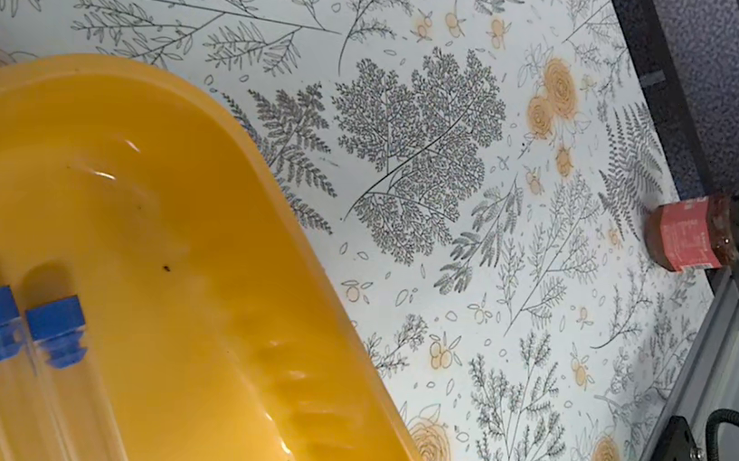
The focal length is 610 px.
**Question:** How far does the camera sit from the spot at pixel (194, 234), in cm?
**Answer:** 24.5

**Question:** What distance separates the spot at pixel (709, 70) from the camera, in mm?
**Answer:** 549

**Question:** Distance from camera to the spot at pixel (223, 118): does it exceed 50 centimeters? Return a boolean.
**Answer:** False

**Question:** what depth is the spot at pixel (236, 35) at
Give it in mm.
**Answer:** 288

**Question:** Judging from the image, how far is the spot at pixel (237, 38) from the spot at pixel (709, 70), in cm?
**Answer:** 47.5

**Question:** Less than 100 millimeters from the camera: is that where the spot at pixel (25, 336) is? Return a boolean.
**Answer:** False

